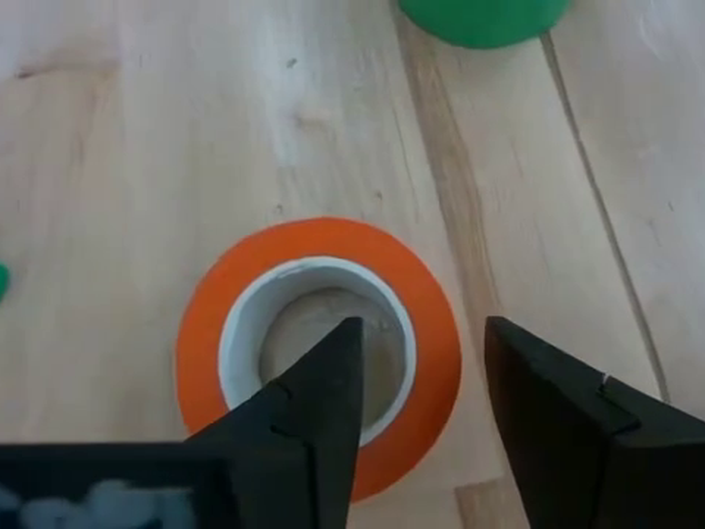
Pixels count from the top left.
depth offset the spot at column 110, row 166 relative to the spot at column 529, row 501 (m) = 0.068
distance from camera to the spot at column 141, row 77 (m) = 0.156
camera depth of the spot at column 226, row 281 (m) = 0.110
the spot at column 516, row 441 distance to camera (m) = 0.085
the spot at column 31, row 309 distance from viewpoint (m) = 0.140
